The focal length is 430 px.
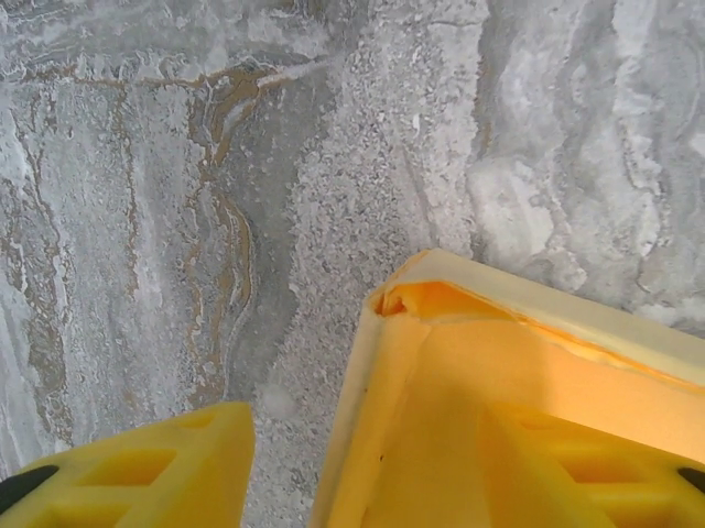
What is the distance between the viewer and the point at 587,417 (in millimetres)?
99

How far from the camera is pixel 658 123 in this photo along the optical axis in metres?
0.09

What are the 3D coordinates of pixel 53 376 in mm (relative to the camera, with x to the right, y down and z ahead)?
(-137, 51, 193)

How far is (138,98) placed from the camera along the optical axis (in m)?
0.14

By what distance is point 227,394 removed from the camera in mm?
149

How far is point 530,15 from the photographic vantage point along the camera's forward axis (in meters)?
0.09

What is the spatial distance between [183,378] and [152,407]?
2.4 cm

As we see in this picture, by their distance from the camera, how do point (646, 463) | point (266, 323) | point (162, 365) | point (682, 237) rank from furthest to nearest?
point (162, 365)
point (266, 323)
point (682, 237)
point (646, 463)

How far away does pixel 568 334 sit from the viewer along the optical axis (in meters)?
0.09

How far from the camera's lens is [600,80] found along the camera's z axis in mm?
88

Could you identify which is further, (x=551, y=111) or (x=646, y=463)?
(x=551, y=111)

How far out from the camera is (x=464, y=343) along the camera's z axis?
0.356 feet

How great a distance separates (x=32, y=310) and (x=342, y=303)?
0.513ft

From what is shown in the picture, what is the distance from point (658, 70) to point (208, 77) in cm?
11.4

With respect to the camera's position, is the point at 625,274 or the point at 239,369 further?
the point at 239,369

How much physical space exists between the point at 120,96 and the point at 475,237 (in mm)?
127

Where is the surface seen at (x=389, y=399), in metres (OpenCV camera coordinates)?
(0.009, 0.037, 0.117)
